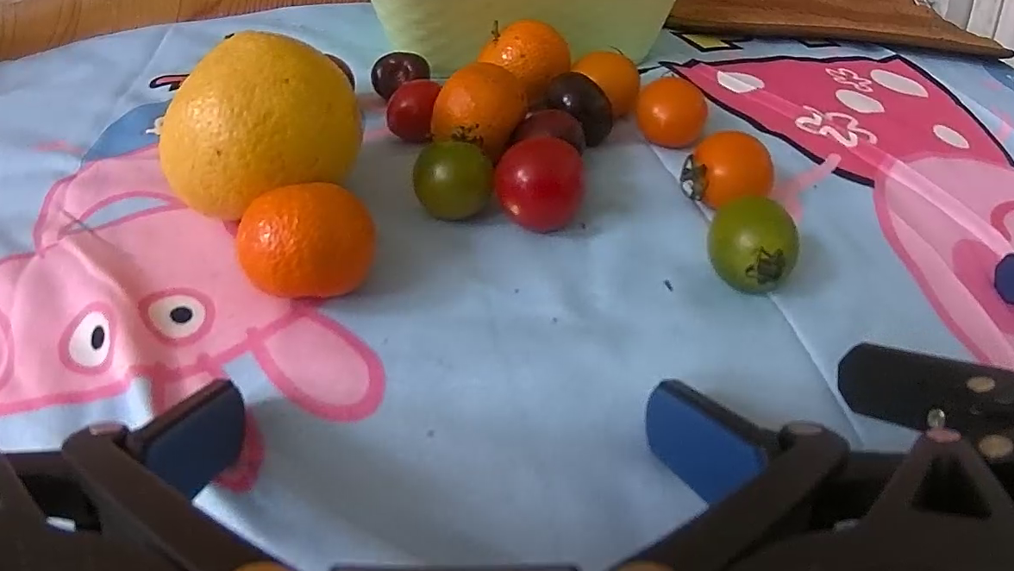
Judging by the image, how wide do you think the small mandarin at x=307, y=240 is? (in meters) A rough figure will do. 0.04
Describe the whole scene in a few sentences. A large yellow citrus fruit, several small orange citrus fruits and small tomatoes in red, orange, green and dark shades are spread on a light blue tablecloth with pink cartoon characters. A pale green container stands behind the fruit, and wooden surfaces show at the back. Dark gripper jaws with blue pads reach in from the bottom of the view.
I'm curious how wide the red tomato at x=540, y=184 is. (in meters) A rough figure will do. 0.03
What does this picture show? It shows a gripper with blue pads facing a group of citrus fruits and colourful small tomatoes on a blue cartoon-print tablecloth.
